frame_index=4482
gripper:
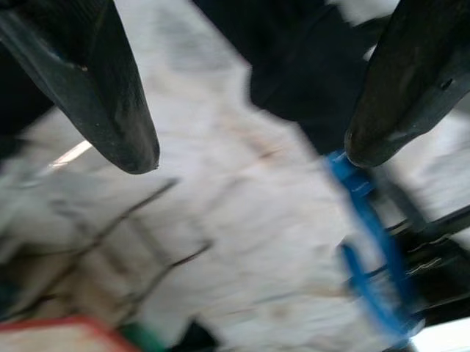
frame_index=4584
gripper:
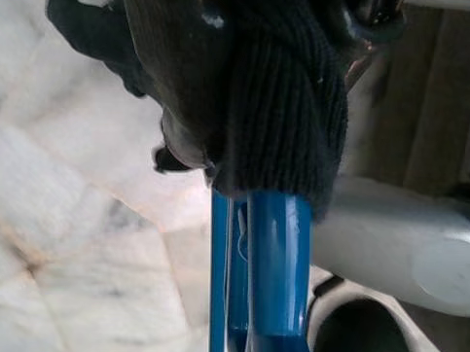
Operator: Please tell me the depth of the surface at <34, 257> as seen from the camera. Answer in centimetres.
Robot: 81.1
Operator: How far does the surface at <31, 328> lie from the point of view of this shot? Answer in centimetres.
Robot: 86.2
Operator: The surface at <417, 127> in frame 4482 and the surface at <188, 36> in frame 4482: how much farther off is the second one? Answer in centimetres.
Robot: 73.6
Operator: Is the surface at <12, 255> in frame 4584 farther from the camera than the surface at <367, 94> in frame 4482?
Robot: yes
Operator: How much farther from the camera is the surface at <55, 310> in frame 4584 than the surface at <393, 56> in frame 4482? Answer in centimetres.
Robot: 79.2
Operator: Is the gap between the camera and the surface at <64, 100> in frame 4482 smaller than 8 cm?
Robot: yes
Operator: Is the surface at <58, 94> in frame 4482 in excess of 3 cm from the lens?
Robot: yes
